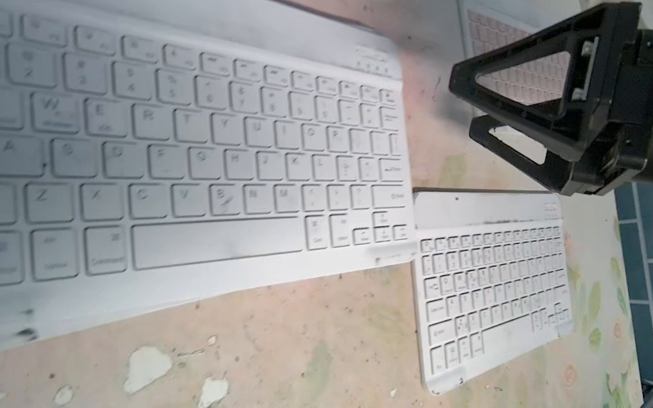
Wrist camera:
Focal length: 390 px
Operator: I'd like the distance from the camera to the point at x=198, y=76. Use millimetres.
Robot: 226 mm
Operator: I'd like the distance from the camera to the point at x=542, y=279. Use millimetres.
Robot: 394 mm
Operator: I'd like the distance from the camera to the point at x=65, y=23. Use millimetres.
Robot: 199 mm
Operator: I'd like the distance from the camera to the point at x=352, y=4. Use millimetres.
Robot: 289 mm
Operator: I'd like the distance from the camera to the point at x=567, y=121. Use millimetres.
Robot: 176 mm
